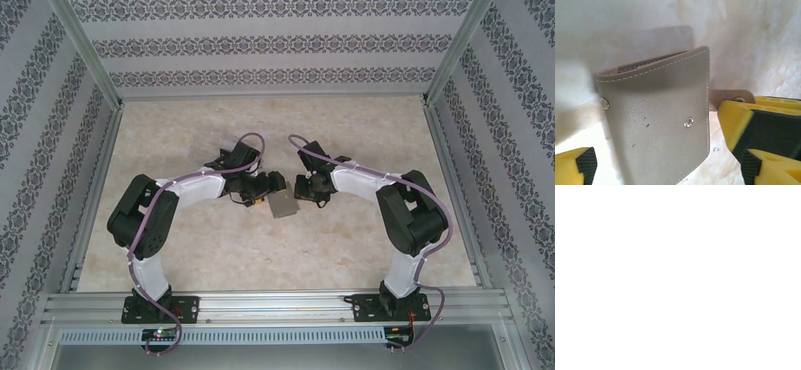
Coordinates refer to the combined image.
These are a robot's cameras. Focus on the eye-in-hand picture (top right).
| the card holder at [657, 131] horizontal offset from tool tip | 0.8 cm left |
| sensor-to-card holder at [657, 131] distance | 12.0 cm |
